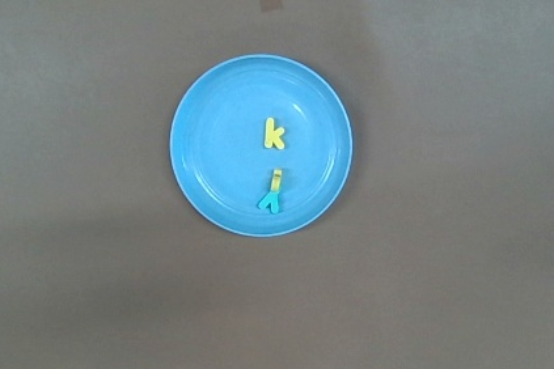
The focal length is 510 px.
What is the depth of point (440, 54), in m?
0.548
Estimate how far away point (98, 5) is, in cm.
55.6
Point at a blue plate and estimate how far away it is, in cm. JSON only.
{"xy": [223, 161], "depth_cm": 57.3}
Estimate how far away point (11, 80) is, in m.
0.575
